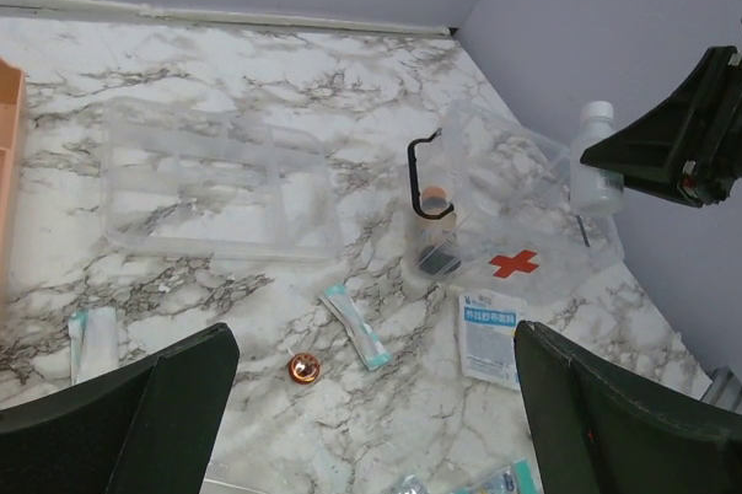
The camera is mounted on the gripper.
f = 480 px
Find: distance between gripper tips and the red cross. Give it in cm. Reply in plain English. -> Right now, the red cross is 38 cm from the gripper tips.
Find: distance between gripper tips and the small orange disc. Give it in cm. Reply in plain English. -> Right now, the small orange disc is 27 cm from the gripper tips.
